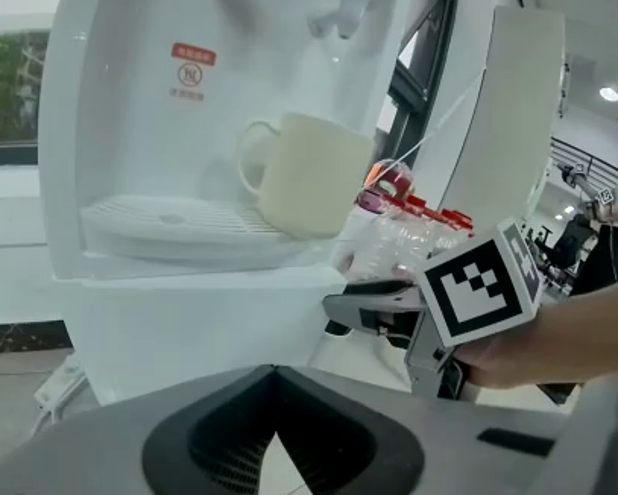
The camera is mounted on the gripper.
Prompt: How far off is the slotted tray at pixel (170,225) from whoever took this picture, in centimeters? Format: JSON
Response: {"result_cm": 14.1}

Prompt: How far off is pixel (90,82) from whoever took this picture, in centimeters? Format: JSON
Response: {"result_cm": 8.7}

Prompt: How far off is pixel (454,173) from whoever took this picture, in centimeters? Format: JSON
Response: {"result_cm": 116.5}

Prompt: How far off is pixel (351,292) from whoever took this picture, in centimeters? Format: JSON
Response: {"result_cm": 28.1}

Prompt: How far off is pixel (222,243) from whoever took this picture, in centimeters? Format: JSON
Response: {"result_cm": 16.5}

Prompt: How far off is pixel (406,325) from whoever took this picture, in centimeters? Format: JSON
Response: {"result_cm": 19.5}

